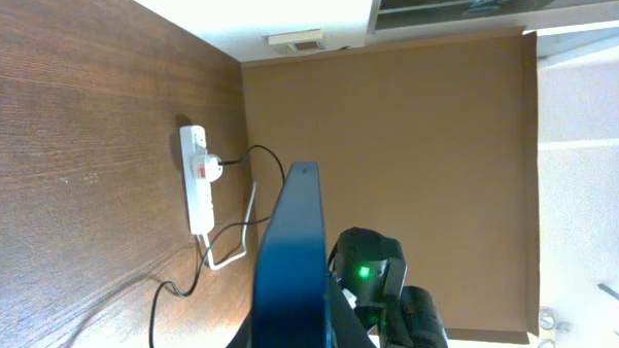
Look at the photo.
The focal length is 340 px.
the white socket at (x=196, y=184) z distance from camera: 62 cm
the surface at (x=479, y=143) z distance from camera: 90 cm
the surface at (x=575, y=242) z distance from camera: 142 cm
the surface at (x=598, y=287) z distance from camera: 153 cm
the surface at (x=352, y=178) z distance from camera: 97 cm
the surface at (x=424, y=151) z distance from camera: 93 cm
